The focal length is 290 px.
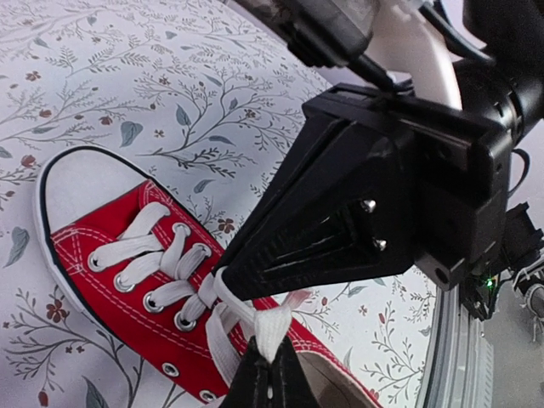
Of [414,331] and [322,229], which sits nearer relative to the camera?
[322,229]

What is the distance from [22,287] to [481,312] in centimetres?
51.4

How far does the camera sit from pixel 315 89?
0.48 meters

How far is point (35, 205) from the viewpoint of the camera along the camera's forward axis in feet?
0.38

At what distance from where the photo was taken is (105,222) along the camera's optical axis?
127 millimetres

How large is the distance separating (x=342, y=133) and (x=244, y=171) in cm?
17.4

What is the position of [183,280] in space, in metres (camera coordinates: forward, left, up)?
(0.124, 0.039, -0.037)

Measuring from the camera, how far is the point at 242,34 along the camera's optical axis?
48.7cm

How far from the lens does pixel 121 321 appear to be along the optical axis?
0.11 meters

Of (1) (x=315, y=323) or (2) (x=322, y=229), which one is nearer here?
(2) (x=322, y=229)

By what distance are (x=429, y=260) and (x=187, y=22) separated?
1.594ft

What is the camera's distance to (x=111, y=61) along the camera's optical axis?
261mm

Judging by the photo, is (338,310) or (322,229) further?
(338,310)

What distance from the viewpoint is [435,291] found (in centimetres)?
31.6

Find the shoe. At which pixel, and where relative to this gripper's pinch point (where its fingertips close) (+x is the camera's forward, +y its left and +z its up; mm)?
(110, 281), offset (17, 70, 16)

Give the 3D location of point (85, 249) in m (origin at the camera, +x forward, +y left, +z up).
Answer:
(0.113, 0.084, -0.023)

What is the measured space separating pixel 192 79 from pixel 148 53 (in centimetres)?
6.8

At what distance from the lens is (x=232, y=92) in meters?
0.34
